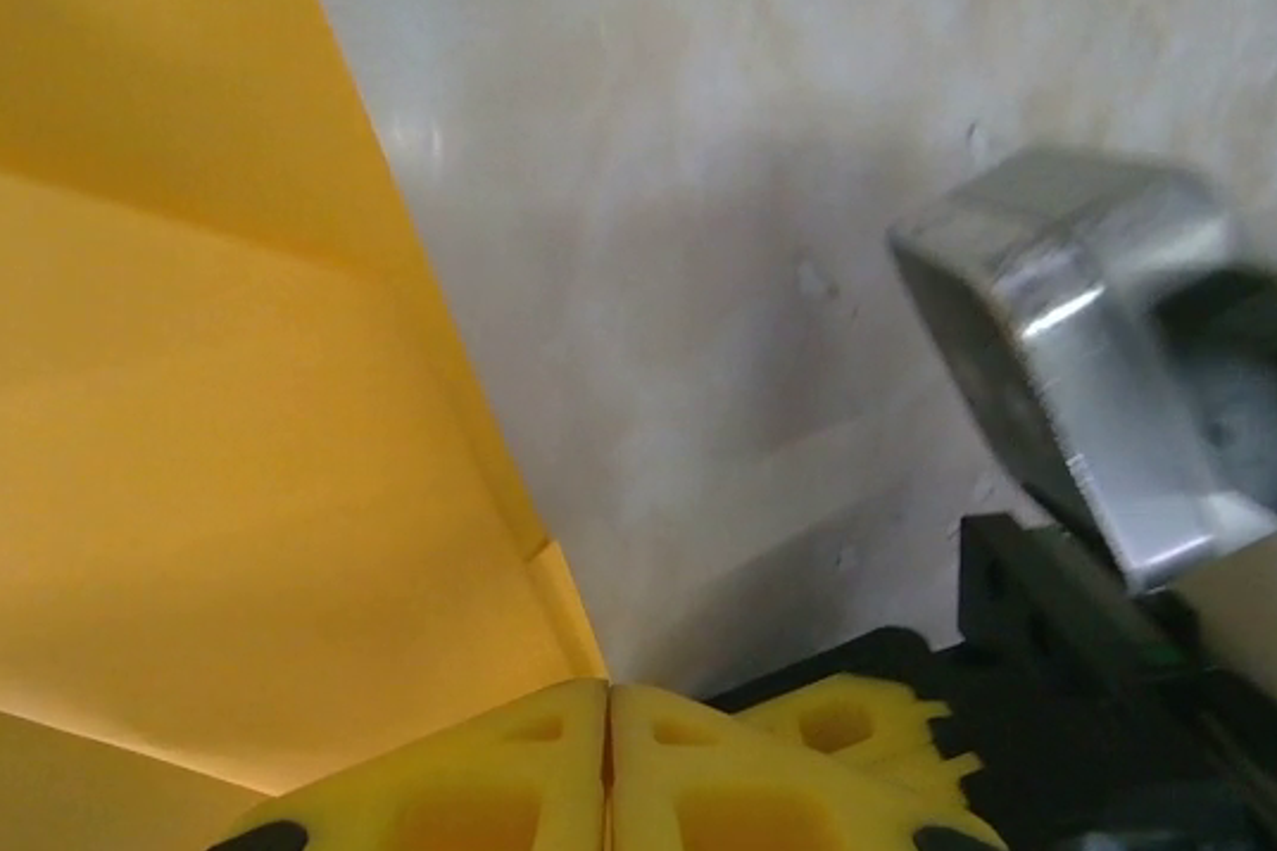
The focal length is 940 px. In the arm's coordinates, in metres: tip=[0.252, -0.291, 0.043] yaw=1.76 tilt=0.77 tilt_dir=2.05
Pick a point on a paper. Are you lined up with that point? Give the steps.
Paper: pixel (143, 405)
Where the gripper would land, going straight down: (456, 629)
Gap right in the picture ≈ -0.031 m
Gap up in the picture ≈ 0.033 m
Picture right, in the arm's axes = (cos(yaw), sin(yaw)) = (cos(1.76), sin(1.76)) = (-0.188, 0.982)
Picture up, in the arm's axes = (-sin(yaw), cos(yaw)) = (-0.982, -0.188)
Move = gap right × picture right + gap up × picture up = -0.031 × (-0.188, 0.982) + 0.033 × (-0.982, -0.188) = (-0.027, -0.037) m
Target = tip + move = (0.252, -0.291) + (-0.027, -0.037) = (0.225, -0.328) m
Distance to move = √((-0.027)² + (-0.037)²) = 0.046 m
Lined up (within 0.02 m)? 0.046 ≥ 0.02, so no
